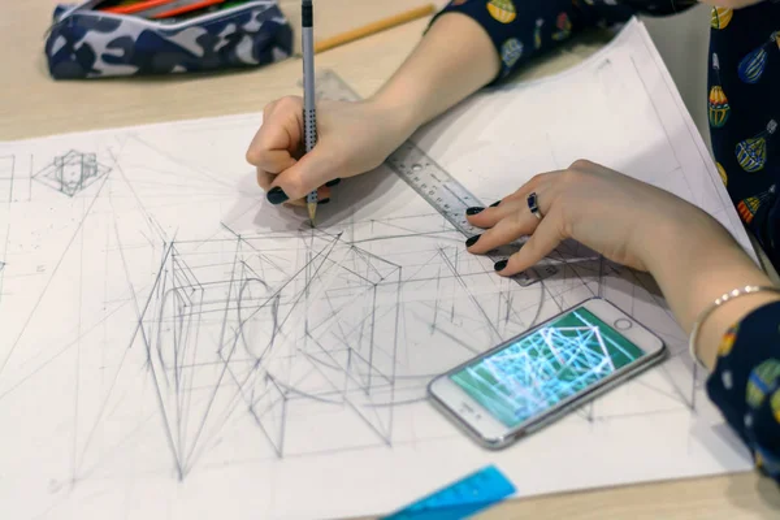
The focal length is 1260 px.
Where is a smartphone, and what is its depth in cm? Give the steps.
Position in the image: (545, 373)
Endpoints: (446, 415), (646, 329)
Size in the image = √((646 - 446)² + (415 - 329)²) = 218 px
Physical size ≈ 12.3 cm
Distance = focal length × physical size / size in the image = 1260 × 12.3 / 218 = 71.1 cm
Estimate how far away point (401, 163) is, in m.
0.901
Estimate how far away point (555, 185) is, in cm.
80.8
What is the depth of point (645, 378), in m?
0.712
